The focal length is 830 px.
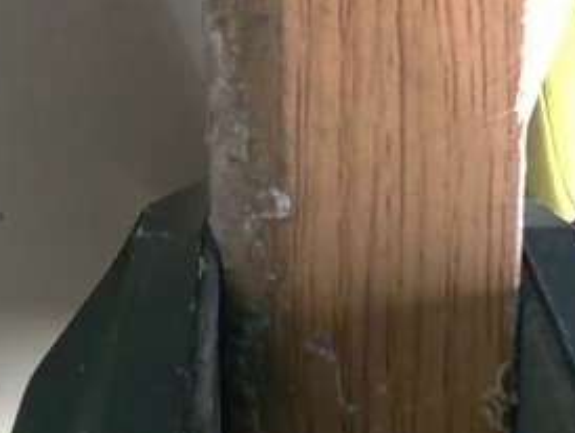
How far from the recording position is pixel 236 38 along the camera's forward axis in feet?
0.21

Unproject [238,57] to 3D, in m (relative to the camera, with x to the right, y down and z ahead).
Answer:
(-0.004, -0.013, 0.066)

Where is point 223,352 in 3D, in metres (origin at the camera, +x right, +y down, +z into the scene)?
(-0.006, 0.012, 0.074)

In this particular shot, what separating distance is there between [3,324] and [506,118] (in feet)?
0.26

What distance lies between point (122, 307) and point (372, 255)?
2.1cm

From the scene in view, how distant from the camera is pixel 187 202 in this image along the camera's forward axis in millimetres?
83

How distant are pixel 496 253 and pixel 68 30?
0.09 metres

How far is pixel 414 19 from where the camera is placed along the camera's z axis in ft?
0.21

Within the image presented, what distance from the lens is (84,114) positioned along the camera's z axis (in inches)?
5.12

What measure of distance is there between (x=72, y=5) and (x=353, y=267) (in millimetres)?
83

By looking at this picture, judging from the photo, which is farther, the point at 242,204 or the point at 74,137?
the point at 74,137

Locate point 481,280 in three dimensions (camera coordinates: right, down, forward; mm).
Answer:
(16, 5, 70)

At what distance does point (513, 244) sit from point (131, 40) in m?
0.09

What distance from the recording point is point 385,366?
0.234ft

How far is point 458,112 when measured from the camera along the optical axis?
66mm

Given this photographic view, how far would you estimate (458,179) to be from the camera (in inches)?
2.65

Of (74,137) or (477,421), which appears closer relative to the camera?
(477,421)

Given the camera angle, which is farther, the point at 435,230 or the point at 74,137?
the point at 74,137

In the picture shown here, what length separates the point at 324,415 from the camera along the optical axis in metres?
0.07

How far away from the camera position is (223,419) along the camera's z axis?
0.249 feet
